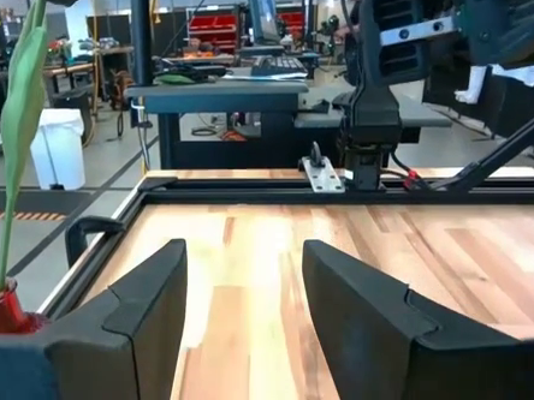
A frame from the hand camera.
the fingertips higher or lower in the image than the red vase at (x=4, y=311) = higher
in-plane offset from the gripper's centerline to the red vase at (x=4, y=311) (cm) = left 13 / down 9
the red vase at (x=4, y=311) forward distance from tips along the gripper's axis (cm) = 9
